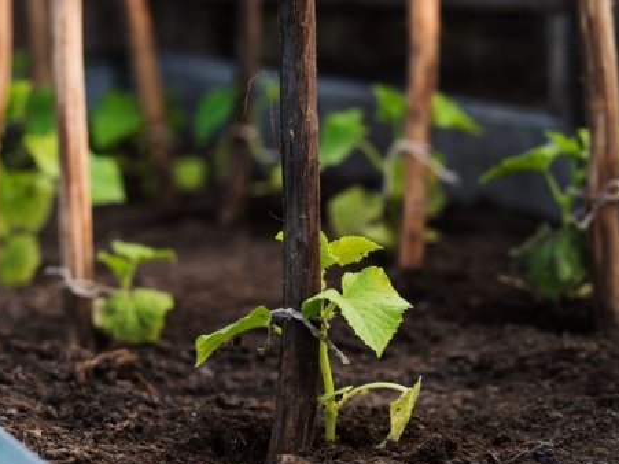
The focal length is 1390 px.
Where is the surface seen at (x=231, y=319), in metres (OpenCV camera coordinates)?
(-0.21, 0.24, 3.78)

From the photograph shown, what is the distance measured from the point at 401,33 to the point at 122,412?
3227mm

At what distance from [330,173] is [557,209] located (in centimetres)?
126

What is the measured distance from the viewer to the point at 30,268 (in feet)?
14.2

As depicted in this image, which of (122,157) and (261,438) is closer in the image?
(261,438)

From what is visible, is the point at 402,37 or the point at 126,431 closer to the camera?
the point at 126,431

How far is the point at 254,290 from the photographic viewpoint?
4.09 m

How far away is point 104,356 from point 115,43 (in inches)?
175

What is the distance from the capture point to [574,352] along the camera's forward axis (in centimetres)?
321

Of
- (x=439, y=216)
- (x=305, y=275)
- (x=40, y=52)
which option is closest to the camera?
(x=305, y=275)

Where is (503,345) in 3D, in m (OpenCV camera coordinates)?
(0.47, 0.27, 3.39)

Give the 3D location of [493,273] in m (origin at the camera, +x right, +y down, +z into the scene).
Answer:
(0.54, 0.12, 4.13)

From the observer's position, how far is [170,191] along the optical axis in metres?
5.60

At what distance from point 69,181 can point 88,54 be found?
4051 millimetres

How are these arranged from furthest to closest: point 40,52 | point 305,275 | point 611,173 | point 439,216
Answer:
1. point 40,52
2. point 439,216
3. point 611,173
4. point 305,275

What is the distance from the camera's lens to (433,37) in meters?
4.06

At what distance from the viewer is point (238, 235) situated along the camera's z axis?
5.05 meters

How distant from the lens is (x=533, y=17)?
504 cm

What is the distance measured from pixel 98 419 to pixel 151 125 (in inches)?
111

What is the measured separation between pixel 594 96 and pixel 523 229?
4.74 feet

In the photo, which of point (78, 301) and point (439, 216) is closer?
point (78, 301)

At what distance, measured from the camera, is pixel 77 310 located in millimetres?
3505

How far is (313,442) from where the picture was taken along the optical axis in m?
2.57
